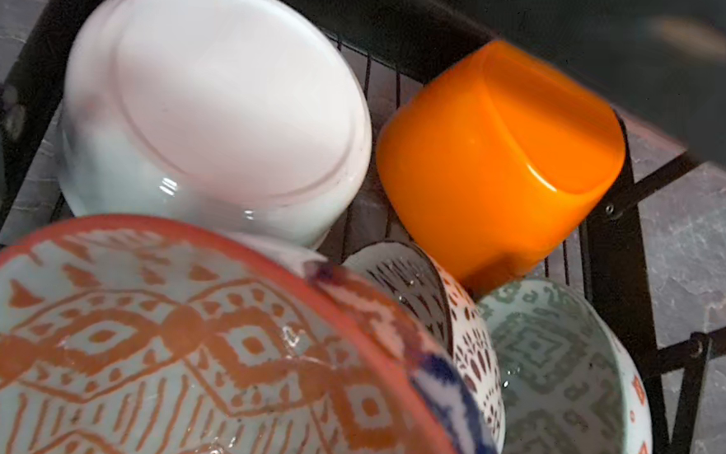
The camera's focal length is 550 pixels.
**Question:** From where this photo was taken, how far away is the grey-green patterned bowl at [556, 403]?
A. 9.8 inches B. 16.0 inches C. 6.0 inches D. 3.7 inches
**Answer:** A

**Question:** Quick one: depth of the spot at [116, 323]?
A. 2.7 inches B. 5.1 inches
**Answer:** B

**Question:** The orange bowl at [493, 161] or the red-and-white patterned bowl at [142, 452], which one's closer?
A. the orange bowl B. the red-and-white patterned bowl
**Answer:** B

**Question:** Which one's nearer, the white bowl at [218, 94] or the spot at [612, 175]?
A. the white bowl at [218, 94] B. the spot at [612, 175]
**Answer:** A

